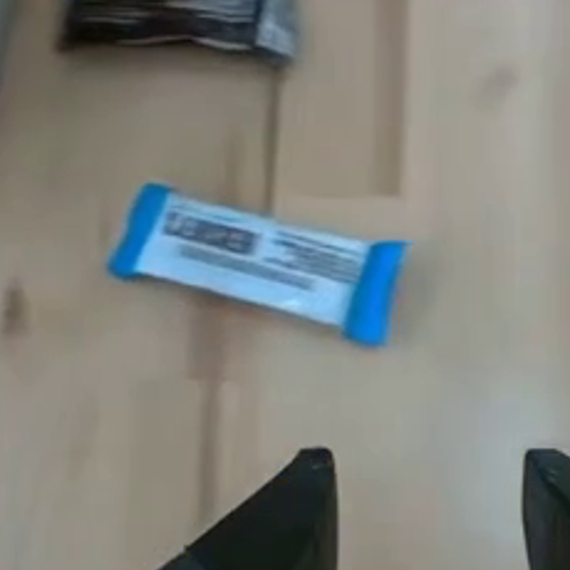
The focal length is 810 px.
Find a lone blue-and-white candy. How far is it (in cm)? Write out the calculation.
Pixel: (258, 261)
Edge pixels: (122, 233), (392, 295)
Size in the image = sqrt((392 - 122)^2 + (295 - 233)^2) = 277 px
Real size ≈ 9.1 cm
Depth = focal length * real size / size in the image = 810 * 9.1 / 277 = 26.6 cm
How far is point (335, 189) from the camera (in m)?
0.270
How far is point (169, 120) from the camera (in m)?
0.279
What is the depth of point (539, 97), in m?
0.274
